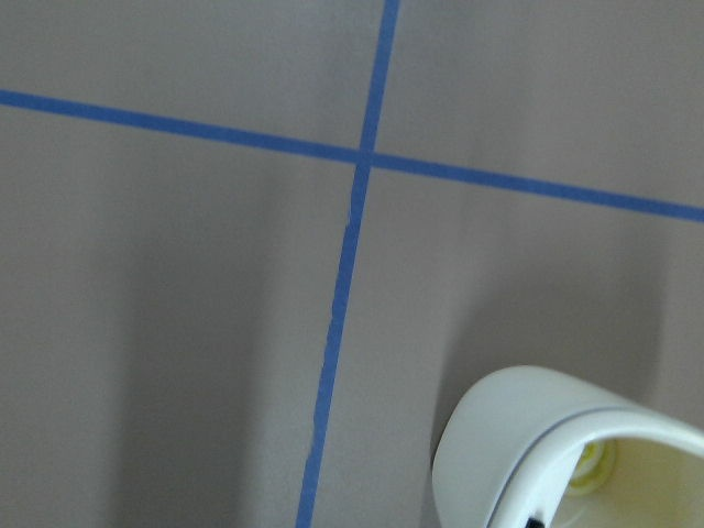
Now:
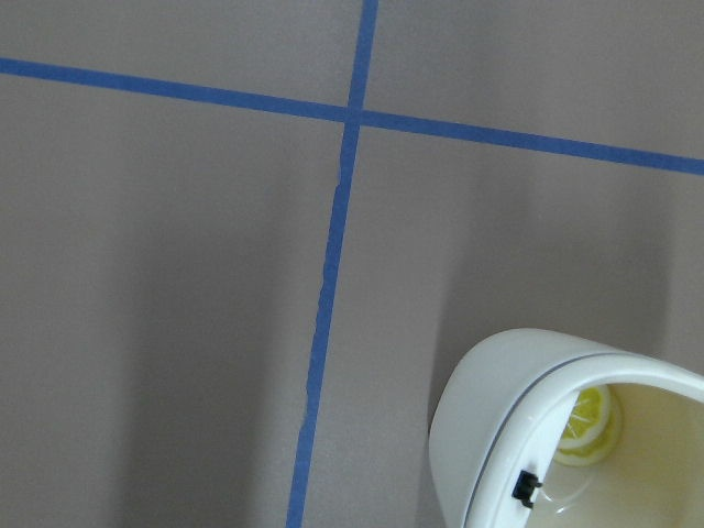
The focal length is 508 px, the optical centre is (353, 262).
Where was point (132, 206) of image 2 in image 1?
[148, 240]
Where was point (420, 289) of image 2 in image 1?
[427, 326]
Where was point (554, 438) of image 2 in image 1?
[561, 489]
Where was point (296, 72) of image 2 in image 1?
[311, 113]
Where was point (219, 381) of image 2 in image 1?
[230, 412]
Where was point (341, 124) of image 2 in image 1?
[352, 166]
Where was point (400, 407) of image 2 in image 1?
[405, 439]
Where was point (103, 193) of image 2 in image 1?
[120, 227]
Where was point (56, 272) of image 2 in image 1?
[72, 303]
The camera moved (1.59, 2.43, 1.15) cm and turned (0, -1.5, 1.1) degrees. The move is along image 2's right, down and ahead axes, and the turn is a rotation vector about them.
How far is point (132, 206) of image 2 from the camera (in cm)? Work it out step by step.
Match in image 1: (148, 240)
Lens distortion: small
Without the rotation = (148, 240) rotated by (0, 1.5, -1.1) degrees = (163, 244)
Parallax in y = 244 - 206 = 38 px
Pixels from centre = 244 - 262 = -18 px
Depth = (focal length × move down - pixels from centre × move ahead) / parallax = (508 × 2.43 - (-18) × 1.15) / 38 = (1234.44 - (-20.7)) / 38 = 1255.14 / 38 = 33.0 cm
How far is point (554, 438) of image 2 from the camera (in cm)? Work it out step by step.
Match in image 1: (561, 489)
Lens distortion: small
Without the rotation = (561, 489) rotated by (0, 1.5, -1.1) degrees = (581, 487)
Parallax in y = 487 - 438 = 49 px
Pixels from centre = 487 - 262 = 225 px
Depth = (focal length × move down - pixels from centre × move ahead) / parallax = (508 × 2.43 - 225 × 1.15) / 49 = (1234.44 - 258.75) / 49 = 975.69 / 49 = 19.9 cm
